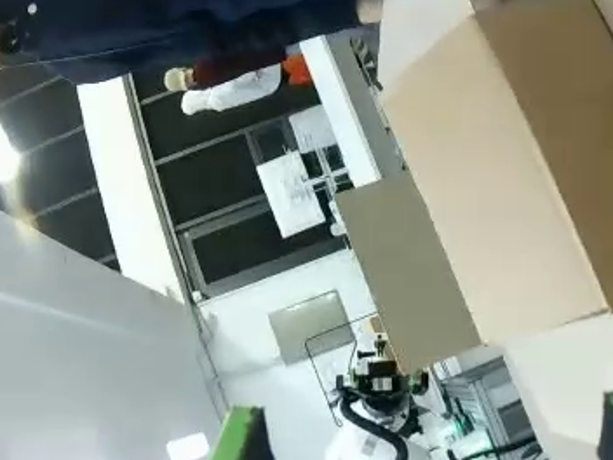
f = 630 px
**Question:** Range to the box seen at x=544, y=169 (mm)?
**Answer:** 414 mm

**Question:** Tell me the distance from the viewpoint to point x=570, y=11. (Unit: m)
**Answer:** 0.435 m

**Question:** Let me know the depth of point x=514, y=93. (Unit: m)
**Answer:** 0.423 m

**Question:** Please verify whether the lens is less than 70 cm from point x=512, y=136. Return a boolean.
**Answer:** True

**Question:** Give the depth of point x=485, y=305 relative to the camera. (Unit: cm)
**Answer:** 51.5 cm

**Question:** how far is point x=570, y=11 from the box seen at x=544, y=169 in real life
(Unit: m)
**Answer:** 0.134 m

